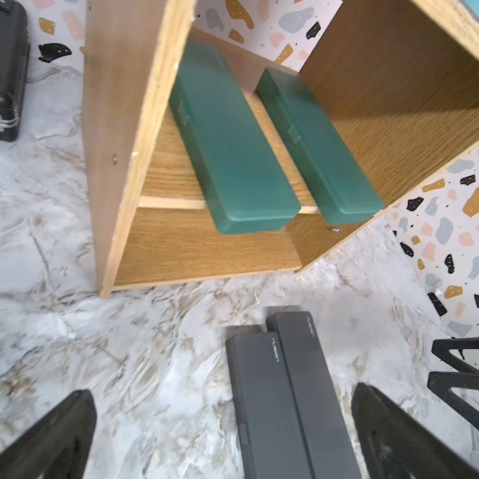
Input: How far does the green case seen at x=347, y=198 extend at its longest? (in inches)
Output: around 7.7 in
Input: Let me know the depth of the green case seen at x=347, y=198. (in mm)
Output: around 254 mm
